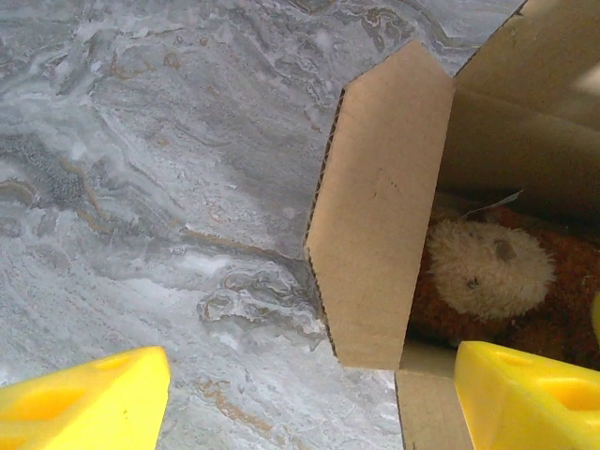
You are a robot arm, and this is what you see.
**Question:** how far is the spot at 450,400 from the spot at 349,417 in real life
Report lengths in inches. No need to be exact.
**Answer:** Approx. 7in.

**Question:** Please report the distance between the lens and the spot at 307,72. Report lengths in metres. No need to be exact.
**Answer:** Approx. 0.34m.

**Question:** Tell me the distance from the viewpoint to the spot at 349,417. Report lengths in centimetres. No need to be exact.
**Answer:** Approx. 30cm.

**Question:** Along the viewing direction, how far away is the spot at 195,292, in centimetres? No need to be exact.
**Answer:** Approx. 29cm.

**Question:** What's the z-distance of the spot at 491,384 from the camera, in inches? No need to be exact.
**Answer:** Approx. 3in.

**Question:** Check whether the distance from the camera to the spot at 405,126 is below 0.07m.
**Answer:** No.

